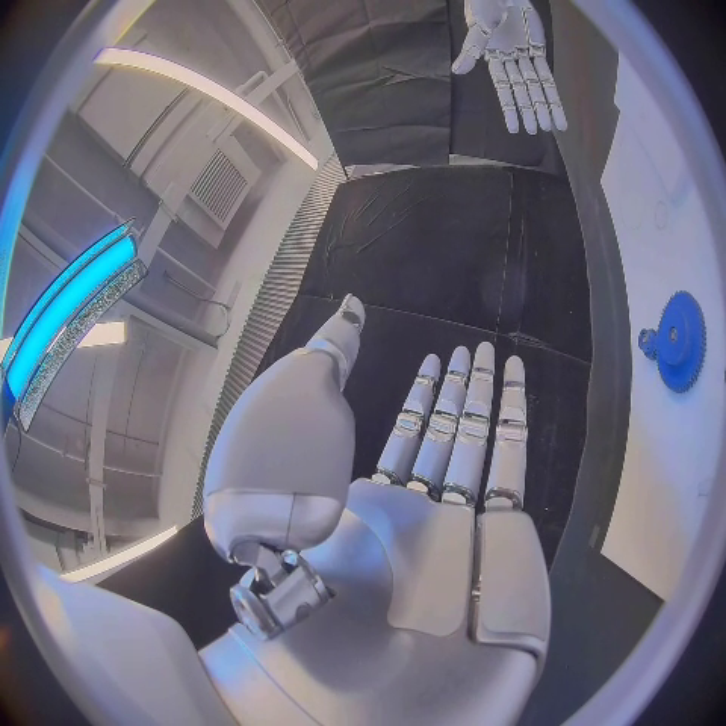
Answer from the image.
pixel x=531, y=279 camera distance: 24.6 in
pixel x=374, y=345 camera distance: 33.7 in
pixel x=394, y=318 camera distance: 33.5 in
